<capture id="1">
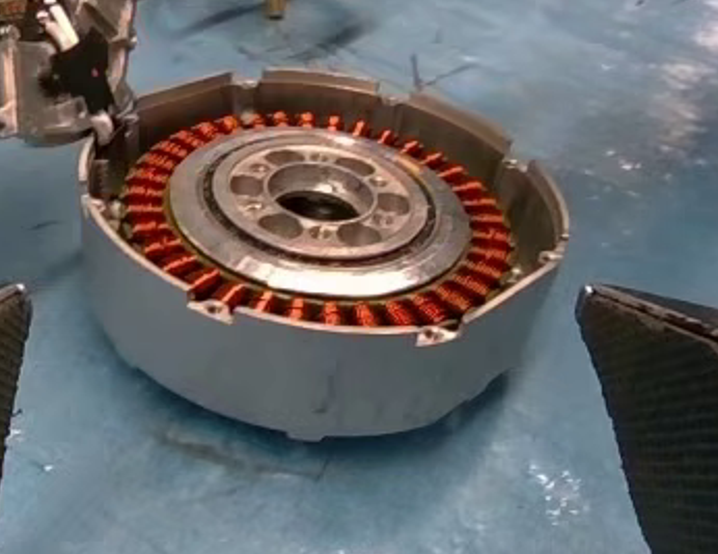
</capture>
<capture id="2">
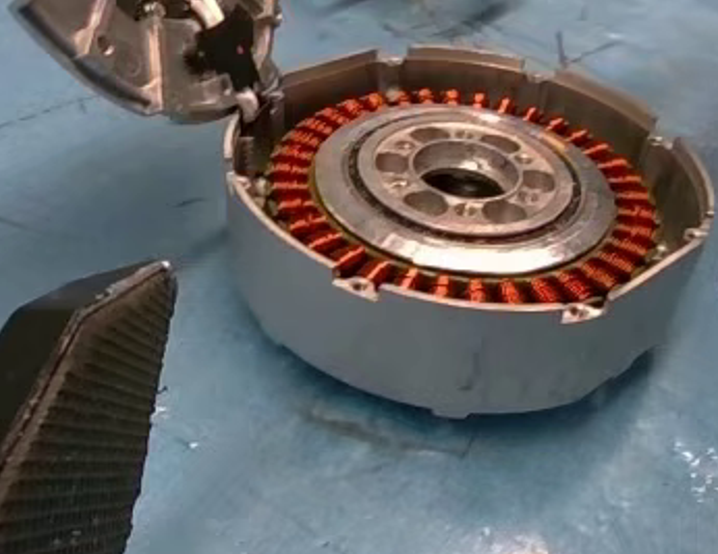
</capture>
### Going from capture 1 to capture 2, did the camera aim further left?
yes

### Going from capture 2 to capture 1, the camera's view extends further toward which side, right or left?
right

